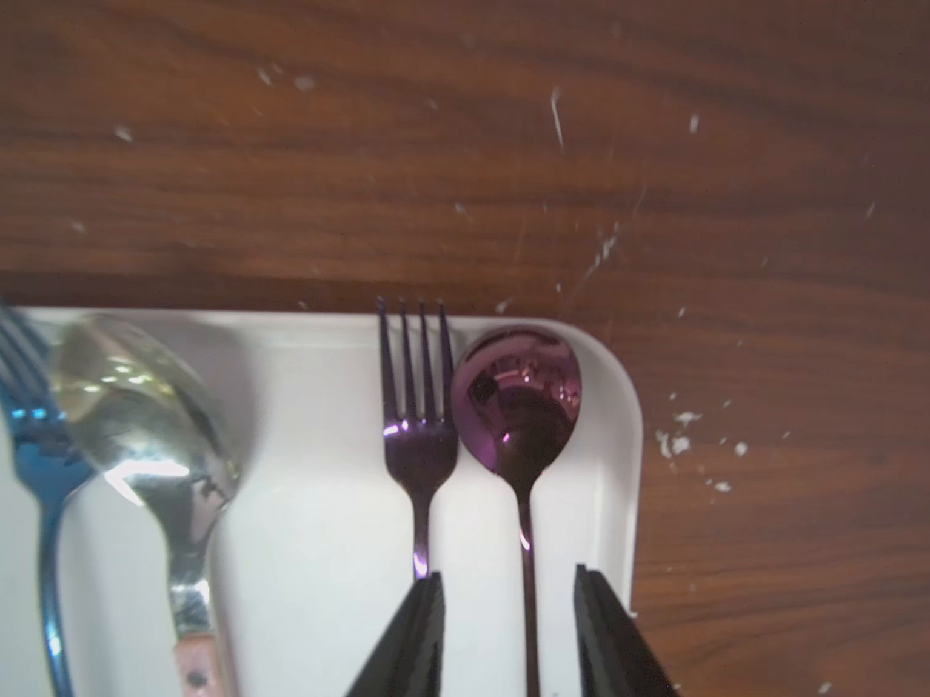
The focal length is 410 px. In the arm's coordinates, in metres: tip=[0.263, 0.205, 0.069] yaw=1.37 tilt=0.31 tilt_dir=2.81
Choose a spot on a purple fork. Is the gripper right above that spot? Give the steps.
Purple fork: pixel (418, 433)
Going straight down, the gripper lands at: (489, 499)
Offset right in the image ≈ -0.023 m
Offset up in the image ≈ 0.024 m
Image right, in the arm's axes = (cos(yaw), sin(yaw)) = (cos(1.37), sin(1.37)) = (0.199, 0.980)
Image up, in the arm's axes = (-sin(yaw), cos(yaw)) = (-0.980, 0.199)
Move = offset right × image right + offset up × image up = -0.023 × (0.199, 0.980) + 0.024 × (-0.980, 0.199) = (-0.028, -0.018) m
Goal = tip + move = (0.263, 0.205) + (-0.028, -0.018) = (0.235, 0.187) m
Length of the move = √((-0.028)² + (-0.018)²) = 0.033 m
Lined up (within 0.02 m)? 0.033 ≥ 0.02, so no
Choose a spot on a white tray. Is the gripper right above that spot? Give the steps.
White tray: pixel (313, 536)
Going straight down, the gripper lands at: (489, 499)
Offset right in the image ≈ -0.060 m
Offset up in the image ≈ -0.011 m
Image right, in the arm's axes = (cos(yaw), sin(yaw)) = (cos(1.37), sin(1.37)) = (0.199, 0.980)
Image up, in the arm's axes = (-sin(yaw), cos(yaw)) = (-0.980, 0.199)
Move = offset right × image right + offset up × image up = -0.060 × (0.199, 0.980) + (-0.011) × (-0.980, 0.199) = (-0.001, -0.061) m
Goal = tip + move = (0.263, 0.205) + (-0.001, -0.061) = (0.262, 0.144) m
Length of the move = √((-0.001)² + (-0.061)²) = 0.061 m
Lined up (within 0.02 m)? 0.061 ≥ 0.02, so no
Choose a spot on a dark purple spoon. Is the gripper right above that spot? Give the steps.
Dark purple spoon: pixel (519, 380)
Going straight down, the gripper lands at: (489, 499)
Offset right in the image ≈ 0.009 m
Offset up in the image ≈ 0.043 m
Image right, in the arm's axes = (cos(yaw), sin(yaw)) = (cos(1.37), sin(1.37)) = (0.199, 0.980)
Image up, in the arm's axes = (-sin(yaw), cos(yaw)) = (-0.980, 0.199)
Move = offset right × image right + offset up × image up = 0.009 × (0.199, 0.980) + 0.043 × (-0.980, 0.199) = (-0.040, 0.017) m
Goal = tip + move = (0.263, 0.205) + (-0.040, 0.017) = (0.223, 0.222) m
Length of the move = √((-0.040)² + 0.017²) = 0.043 m
Lined up (within 0.02 m)? 0.043 ≥ 0.02, so no
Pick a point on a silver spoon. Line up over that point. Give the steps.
Silver spoon: pixel (147, 428)
Going straight down, the gripper lands at: (489, 499)
Offset right in the image ≈ -0.097 m
Offset up in the image ≈ 0.030 m
Image right, in the arm's axes = (cos(yaw), sin(yaw)) = (cos(1.37), sin(1.37)) = (0.199, 0.980)
Image up, in the arm's axes = (-sin(yaw), cos(yaw)) = (-0.980, 0.199)
Move = offset right × image right + offset up × image up = -0.097 × (0.199, 0.980) + 0.030 × (-0.980, 0.199) = (-0.049, -0.089) m
Goal = tip + move = (0.263, 0.205) + (-0.049, -0.089) = (0.214, 0.116) m
Length of the move = √((-0.049)² + (-0.089)²) = 0.102 m
Lined up to begin with (within 0.02 m)? 0.102 ≥ 0.02, so no
